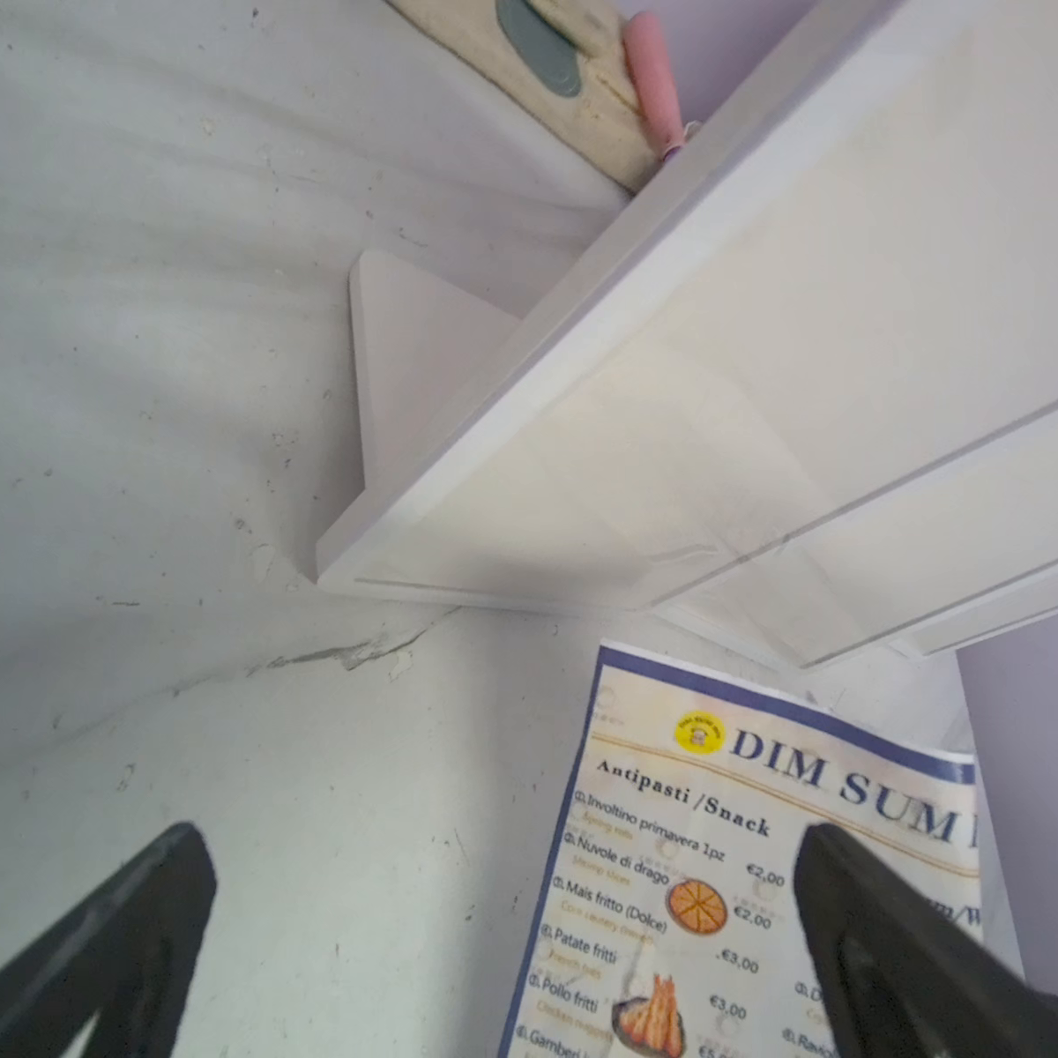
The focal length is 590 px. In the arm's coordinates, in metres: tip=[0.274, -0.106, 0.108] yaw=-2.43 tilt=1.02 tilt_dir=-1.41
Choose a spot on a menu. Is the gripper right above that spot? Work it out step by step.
Menu: at (664, 967)
Going straight down, the gripper lands at: (282, 811)
Offset right in the picture: about 0.084 m
Offset up in the picture: about -0.036 m
Picture right, in the arm's axes = (cos(yaw), sin(yaw)) = (cos(-2.43), sin(-2.43)) = (-0.757, -0.653)
Picture up, in the arm's axes = (-sin(yaw), cos(yaw)) = (0.653, -0.757)
Move = offset right * picture right + offset up * picture up = 0.084 * (-0.757, -0.653) + (-0.036) * (0.653, -0.757) = (-0.087, -0.028) m
New position = tip + move = (0.274, -0.106) + (-0.087, -0.028) = (0.187, -0.134) m
Distance to move = sqrt((-0.087)^2 + (-0.028)^2) = 0.091 m
Lined up (within 0.02 m)? 0.091 >= 0.02, so no
